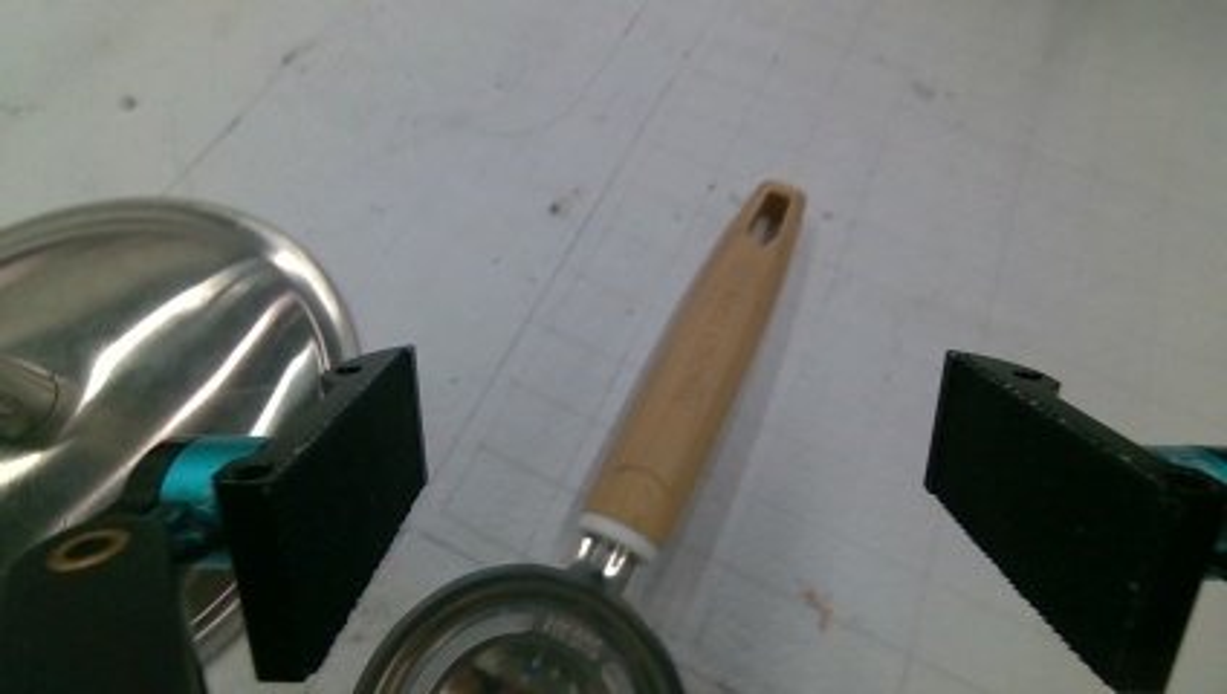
For the wooden handle, the width is 0.9 inches.
In this image, the depth of the wooden handle is roughly 6.0 inches.
